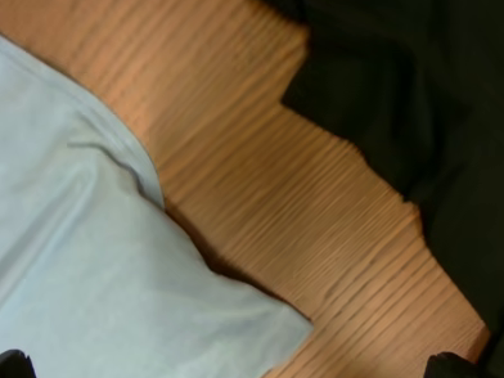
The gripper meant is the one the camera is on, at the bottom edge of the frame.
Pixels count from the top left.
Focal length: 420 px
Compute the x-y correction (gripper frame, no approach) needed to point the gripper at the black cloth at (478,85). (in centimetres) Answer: right 18.0, up 3.6
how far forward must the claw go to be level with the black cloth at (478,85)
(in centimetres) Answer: 24.2
